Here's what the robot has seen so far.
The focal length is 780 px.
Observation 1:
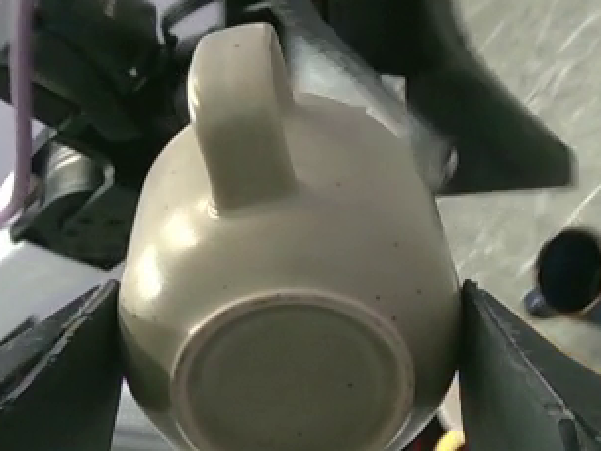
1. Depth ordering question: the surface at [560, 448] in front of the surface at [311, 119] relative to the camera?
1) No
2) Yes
2
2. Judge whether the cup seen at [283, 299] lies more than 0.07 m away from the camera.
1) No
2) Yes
2
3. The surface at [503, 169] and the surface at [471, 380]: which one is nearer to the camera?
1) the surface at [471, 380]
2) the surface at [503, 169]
1
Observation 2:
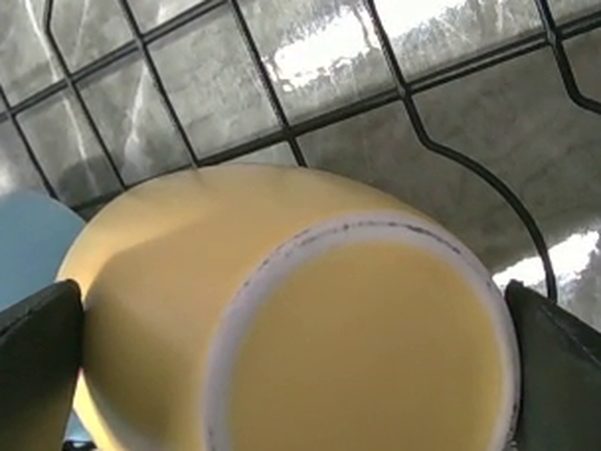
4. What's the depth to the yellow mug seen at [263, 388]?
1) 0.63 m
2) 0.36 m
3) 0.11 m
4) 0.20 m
3
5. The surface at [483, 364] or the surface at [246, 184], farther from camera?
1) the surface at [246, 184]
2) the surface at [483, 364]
1
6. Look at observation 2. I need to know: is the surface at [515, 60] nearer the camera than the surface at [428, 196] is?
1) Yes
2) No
1
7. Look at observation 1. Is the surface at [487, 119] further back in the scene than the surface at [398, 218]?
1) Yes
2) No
1
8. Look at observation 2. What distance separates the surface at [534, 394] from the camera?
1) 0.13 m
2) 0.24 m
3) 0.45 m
1
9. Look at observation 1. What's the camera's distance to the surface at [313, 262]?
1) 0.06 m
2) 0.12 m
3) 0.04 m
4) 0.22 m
2
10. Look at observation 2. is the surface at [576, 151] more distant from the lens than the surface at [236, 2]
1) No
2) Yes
1
